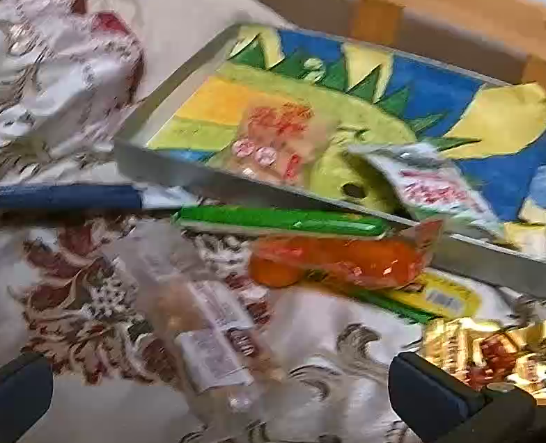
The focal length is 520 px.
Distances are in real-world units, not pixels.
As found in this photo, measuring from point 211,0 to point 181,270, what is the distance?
1.272ft

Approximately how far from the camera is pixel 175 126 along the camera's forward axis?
460 mm

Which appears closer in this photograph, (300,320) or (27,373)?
(27,373)

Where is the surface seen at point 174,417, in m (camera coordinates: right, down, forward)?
(-0.045, 0.091, 0.227)

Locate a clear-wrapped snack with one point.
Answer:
(207, 319)

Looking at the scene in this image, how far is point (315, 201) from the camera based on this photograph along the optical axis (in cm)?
34.9

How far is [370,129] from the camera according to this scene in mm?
472

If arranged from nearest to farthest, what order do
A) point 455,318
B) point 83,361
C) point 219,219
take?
point 83,361
point 455,318
point 219,219

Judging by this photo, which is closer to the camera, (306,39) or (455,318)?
(455,318)

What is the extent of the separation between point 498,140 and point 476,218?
14.9 centimetres

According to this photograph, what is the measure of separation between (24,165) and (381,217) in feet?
0.90

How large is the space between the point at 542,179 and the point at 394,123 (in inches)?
5.91

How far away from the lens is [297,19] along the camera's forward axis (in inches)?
22.09

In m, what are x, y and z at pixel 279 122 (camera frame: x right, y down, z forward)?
(0.006, -0.079, 0.415)

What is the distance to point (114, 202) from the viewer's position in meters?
0.34

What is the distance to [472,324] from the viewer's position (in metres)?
0.29

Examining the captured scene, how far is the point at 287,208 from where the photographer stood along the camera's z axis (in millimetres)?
363

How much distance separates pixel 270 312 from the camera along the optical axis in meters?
0.31
